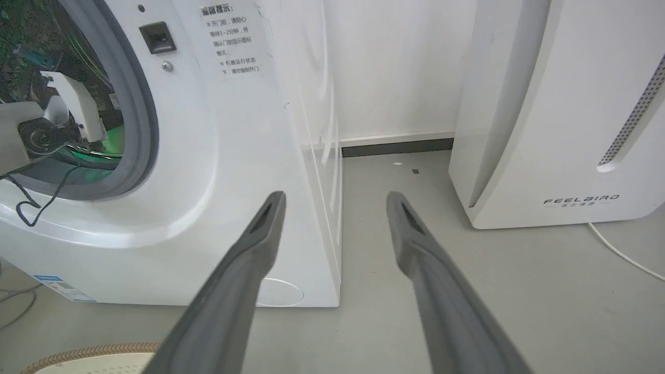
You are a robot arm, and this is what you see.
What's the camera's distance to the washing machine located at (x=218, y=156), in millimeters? 250 mm
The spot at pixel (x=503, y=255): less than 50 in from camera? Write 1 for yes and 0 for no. 1
